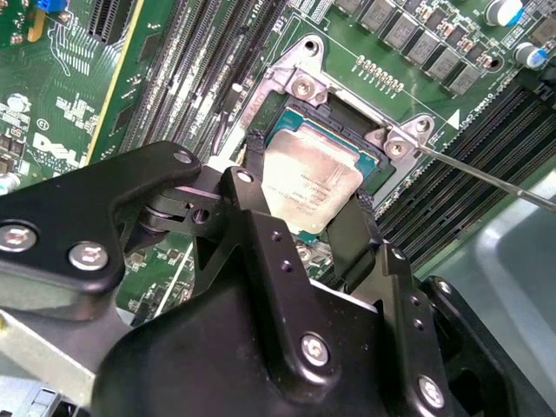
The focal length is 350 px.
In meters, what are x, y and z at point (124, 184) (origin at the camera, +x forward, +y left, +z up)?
(0.082, 0.036, 0.005)

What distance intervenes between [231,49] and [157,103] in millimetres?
37

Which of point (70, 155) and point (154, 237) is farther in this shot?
point (70, 155)

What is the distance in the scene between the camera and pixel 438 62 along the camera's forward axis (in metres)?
0.122

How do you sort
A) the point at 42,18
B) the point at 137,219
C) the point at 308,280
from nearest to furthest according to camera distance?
the point at 308,280 → the point at 137,219 → the point at 42,18

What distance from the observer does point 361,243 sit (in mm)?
131

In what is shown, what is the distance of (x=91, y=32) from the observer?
0.391 feet

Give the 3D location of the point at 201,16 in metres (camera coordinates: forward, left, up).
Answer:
(0.122, 0.027, 0.068)

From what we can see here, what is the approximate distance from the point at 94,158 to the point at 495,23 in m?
0.148

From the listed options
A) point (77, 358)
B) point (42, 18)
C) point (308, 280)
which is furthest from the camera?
point (42, 18)

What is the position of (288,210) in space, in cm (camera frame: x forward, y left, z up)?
(15.3, -0.5, -0.2)

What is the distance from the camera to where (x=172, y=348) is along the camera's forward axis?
56 millimetres

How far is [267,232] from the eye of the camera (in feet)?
0.277

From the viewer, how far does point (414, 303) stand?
9.3cm

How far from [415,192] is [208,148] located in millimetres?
96

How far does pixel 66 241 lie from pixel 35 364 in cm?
2.1

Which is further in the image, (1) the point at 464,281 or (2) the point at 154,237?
(1) the point at 464,281

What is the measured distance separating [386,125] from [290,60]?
4.5 centimetres

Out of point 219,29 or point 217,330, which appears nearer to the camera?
point 217,330

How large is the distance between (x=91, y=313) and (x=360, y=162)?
116 mm

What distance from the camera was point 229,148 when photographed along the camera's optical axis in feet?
0.493

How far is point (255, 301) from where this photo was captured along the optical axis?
72 mm

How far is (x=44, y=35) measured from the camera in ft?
0.424
